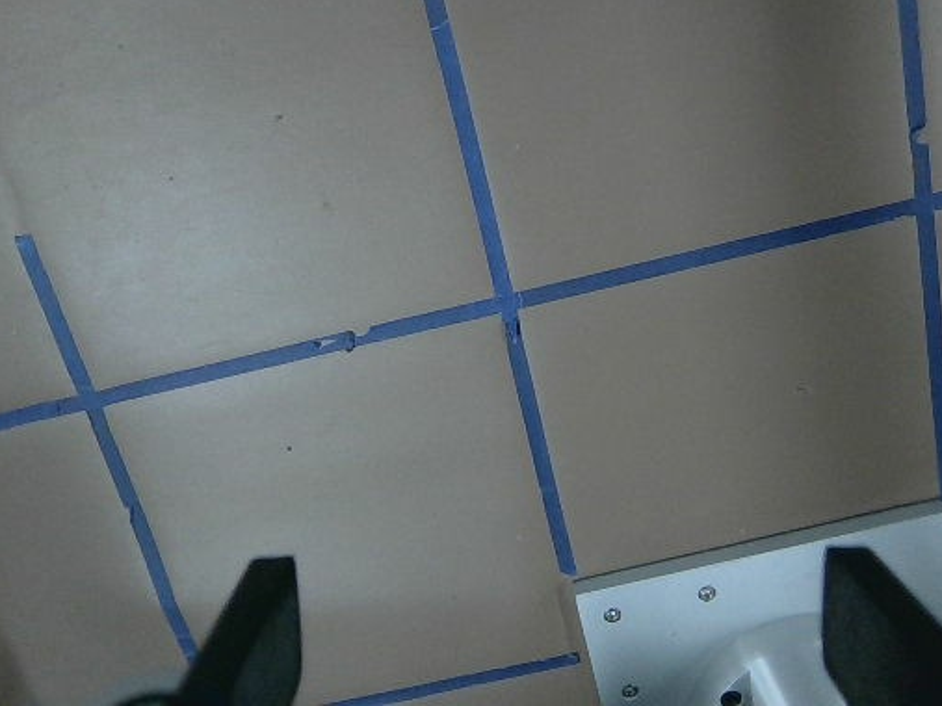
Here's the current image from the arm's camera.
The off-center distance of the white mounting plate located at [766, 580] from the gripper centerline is 16 centimeters to the right.
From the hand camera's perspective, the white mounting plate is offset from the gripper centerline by 18 centimeters down.
